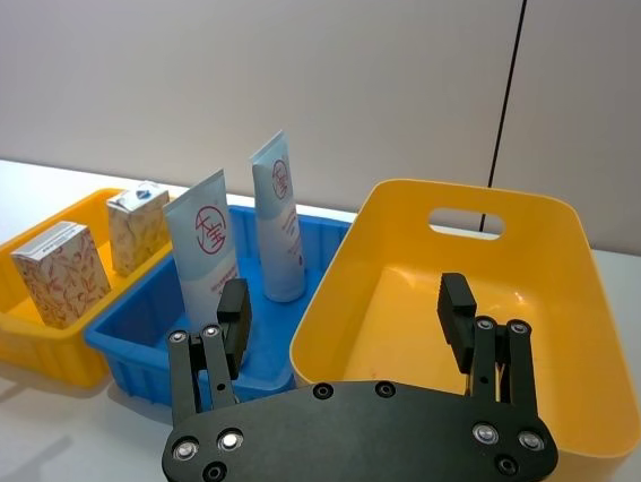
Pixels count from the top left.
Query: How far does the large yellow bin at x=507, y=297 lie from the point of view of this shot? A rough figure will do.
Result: The large yellow bin at x=507, y=297 sits about 43 centimeters away.
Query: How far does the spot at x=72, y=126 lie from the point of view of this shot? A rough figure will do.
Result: The spot at x=72, y=126 sits about 74 centimeters away.
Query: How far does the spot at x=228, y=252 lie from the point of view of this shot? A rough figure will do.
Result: The spot at x=228, y=252 sits about 35 centimeters away.
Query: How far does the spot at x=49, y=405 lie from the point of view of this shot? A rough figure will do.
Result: The spot at x=49, y=405 sits about 37 centimeters away.
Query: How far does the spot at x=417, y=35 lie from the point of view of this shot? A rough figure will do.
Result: The spot at x=417, y=35 sits about 51 centimeters away.
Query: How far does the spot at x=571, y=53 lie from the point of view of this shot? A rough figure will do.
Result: The spot at x=571, y=53 sits about 47 centimeters away.
